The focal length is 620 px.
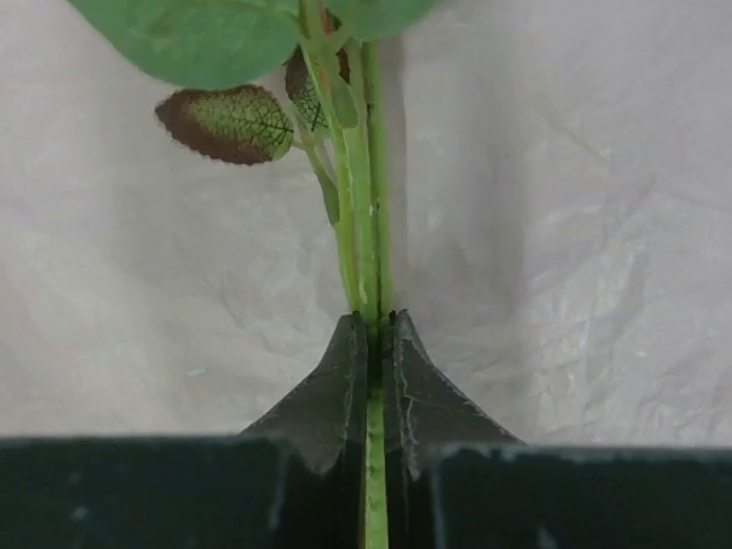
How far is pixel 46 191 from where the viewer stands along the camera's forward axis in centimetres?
15.8

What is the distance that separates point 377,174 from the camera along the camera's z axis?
0.459 ft

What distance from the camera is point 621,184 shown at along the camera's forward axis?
0.439 ft

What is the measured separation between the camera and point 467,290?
14.4 centimetres

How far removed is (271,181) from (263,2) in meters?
0.044

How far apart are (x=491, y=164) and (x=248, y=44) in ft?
0.190

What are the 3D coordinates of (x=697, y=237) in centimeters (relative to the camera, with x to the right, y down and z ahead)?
(7.3, -0.8, 13.3)

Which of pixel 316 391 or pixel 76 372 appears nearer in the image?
pixel 316 391

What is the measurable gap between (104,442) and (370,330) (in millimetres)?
97

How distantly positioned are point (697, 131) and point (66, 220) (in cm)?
15.1

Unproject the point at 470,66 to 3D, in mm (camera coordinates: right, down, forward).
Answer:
(23, -46, 135)

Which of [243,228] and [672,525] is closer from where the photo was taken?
[672,525]

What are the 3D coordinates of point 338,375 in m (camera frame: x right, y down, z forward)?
(-0.004, 0.017, 0.102)

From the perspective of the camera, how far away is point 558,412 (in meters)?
0.146

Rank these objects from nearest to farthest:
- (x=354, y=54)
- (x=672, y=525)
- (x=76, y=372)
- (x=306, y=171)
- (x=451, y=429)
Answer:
(x=672, y=525)
(x=451, y=429)
(x=354, y=54)
(x=306, y=171)
(x=76, y=372)

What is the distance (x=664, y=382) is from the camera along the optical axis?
5.52 inches

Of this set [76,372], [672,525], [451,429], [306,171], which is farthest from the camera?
[76,372]

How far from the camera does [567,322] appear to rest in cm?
14.2

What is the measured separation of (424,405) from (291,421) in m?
0.019

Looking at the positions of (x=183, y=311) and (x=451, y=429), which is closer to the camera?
(x=451, y=429)

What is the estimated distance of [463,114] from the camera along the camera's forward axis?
0.137 metres

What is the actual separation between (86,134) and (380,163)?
0.075 metres

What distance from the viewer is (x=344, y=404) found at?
90 millimetres
